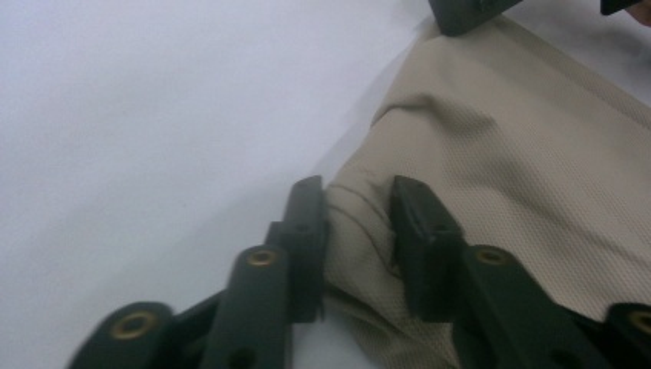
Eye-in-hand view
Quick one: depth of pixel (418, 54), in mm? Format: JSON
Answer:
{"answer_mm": 153}
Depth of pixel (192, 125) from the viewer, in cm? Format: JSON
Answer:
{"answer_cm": 12.3}
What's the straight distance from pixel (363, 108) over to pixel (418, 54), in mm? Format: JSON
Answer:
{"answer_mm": 42}
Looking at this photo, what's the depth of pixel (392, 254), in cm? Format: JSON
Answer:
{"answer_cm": 9.1}
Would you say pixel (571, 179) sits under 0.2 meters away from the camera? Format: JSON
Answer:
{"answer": true}
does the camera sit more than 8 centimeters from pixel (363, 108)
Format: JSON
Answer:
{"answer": true}
